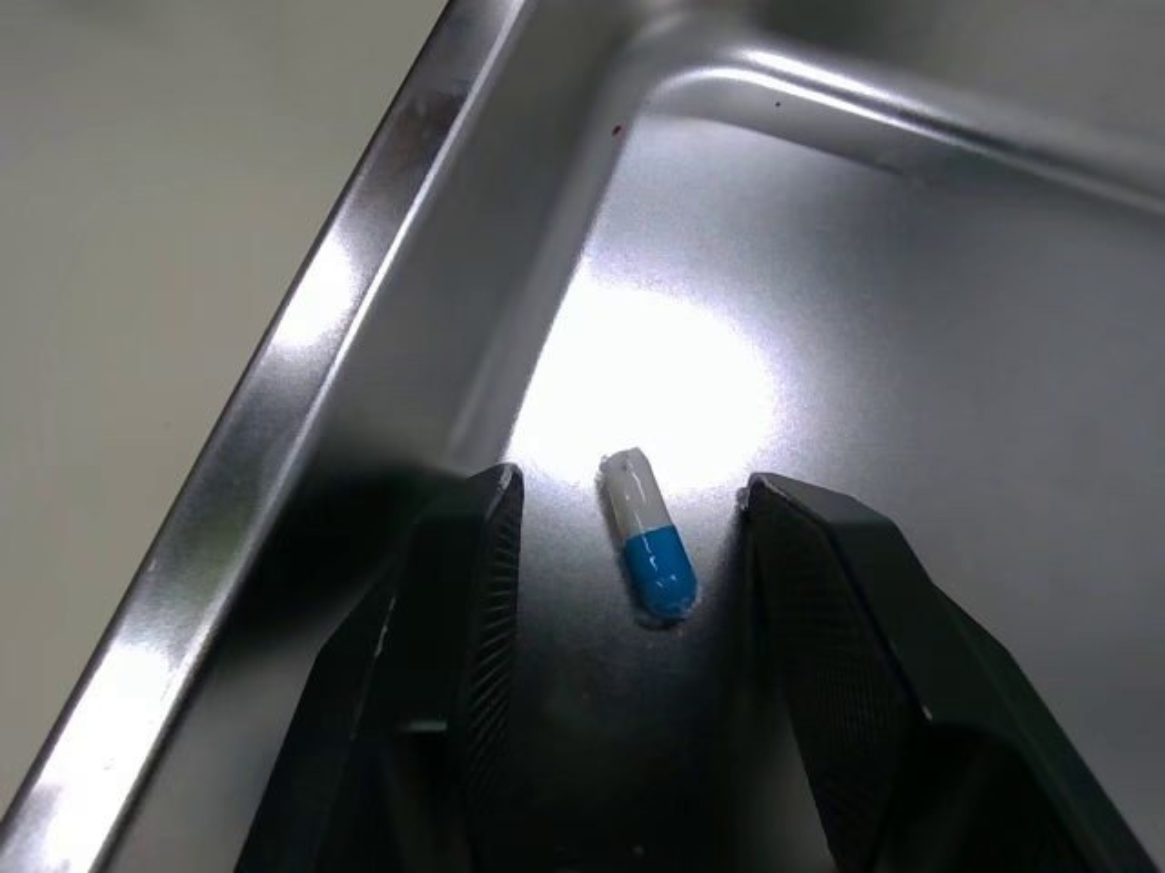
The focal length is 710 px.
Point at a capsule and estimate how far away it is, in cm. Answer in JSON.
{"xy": [661, 571], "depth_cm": 9.9}
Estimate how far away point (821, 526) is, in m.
0.08
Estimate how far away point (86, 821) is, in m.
0.07
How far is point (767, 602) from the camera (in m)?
0.10
